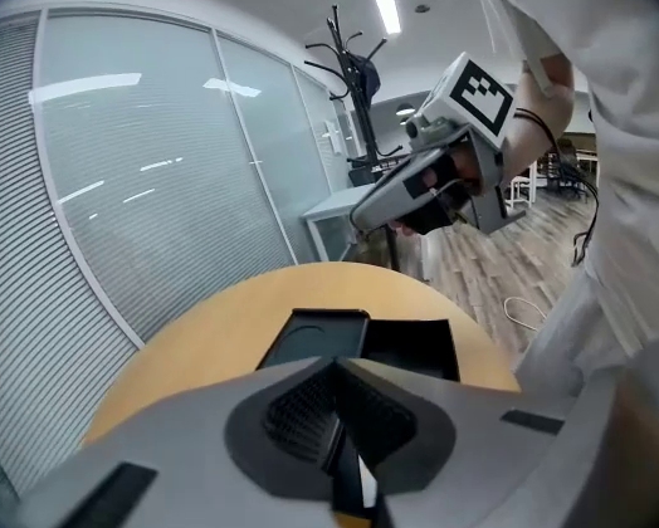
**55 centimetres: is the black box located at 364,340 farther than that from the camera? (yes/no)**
No.

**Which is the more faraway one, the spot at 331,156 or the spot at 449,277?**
The spot at 331,156.

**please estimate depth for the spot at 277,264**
Roughly 131 centimetres.

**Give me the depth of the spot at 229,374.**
Roughly 32 centimetres.

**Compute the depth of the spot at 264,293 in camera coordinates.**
Roughly 59 centimetres.

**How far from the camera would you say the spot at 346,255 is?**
Roughly 231 centimetres.

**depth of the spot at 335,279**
Roughly 55 centimetres.

